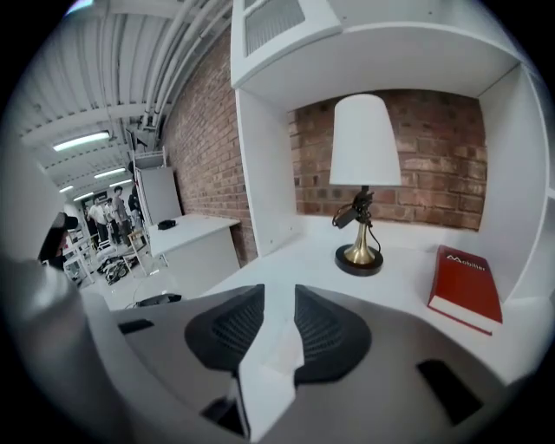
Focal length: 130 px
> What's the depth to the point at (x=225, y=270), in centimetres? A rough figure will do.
It's roughly 92 centimetres from the lens.
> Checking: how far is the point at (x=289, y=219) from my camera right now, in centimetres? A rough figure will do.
Around 53 centimetres.
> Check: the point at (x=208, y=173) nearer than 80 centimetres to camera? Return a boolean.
False
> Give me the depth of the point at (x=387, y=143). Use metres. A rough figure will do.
Close to 0.18 metres.
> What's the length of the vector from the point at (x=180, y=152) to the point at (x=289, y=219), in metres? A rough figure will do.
Estimated: 1.92 metres.
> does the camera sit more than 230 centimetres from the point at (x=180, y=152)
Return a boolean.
False
